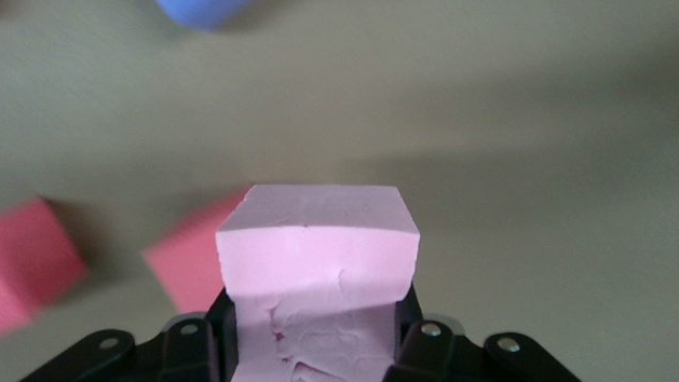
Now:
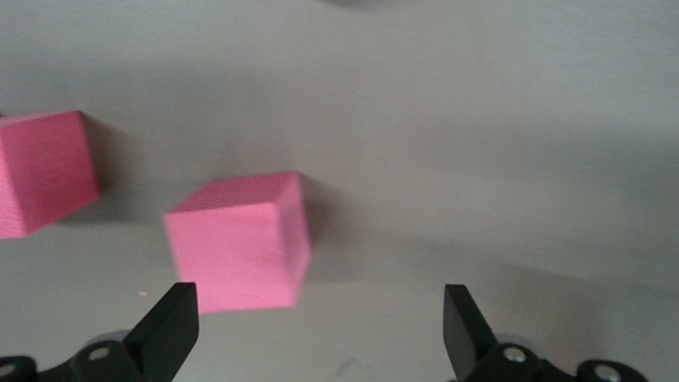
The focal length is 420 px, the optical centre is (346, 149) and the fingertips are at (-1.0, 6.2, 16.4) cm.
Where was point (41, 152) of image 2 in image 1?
[23, 244]
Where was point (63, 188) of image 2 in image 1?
[51, 269]
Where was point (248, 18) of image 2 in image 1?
[167, 68]
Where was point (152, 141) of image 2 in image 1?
[118, 202]
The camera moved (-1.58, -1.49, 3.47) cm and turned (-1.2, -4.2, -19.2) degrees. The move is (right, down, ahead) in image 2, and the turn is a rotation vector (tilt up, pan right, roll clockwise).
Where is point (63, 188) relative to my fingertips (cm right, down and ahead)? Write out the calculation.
Match in image 1: (51, 269)
Lens distortion: small
Without the rotation = (51, 269) rotated by (1.2, 4.2, 19.2) degrees = (75, 161)
Shift in y = 161 - 188 = -27 px
Pixels from centre = 161 - 149 = 12 px
Depth = (focal length · move down - pixels from centre · move ahead) / shift = (420 · (-1.49) - 12 · 3.47) / (-27) = (-625.8 - 41.64) / (-27) = -667.44 / (-27) = 24.7 cm
Right of the camera ≈ -16.9 cm
Down from the camera ≈ 2.3 cm
Offset = (right, down, depth) - fingertips = (-16.9, 2.3, 24.7) - (-1.0, 6.2, 16.4) = (-15.9, -3.9, 8.3) cm
If I closed now, would that point be between the fingertips? no
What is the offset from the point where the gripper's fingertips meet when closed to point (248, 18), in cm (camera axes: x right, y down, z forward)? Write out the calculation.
Match in image 1: (167, 68)
Lens distortion: small, but the shift is too small to rely on once the turn is undone
Depth by eye ≈ 24.7 cm
Right of the camera = (x - centre x) · depth / focal length = (248 - 346) · 24.7 / 420 = -5.8 cm
Down from the camera = (y - centre y) · depth / focal length = (18 - 149) · 24.7 / 420 = -7.7 cm
Offset = (right, down, depth) - fingertips = (-5.8, -7.7, 24.7) - (-1.0, 6.2, 16.4) = (-4.8, -13.9, 8.3) cm
If I closed now, would that point be between the fingertips? no
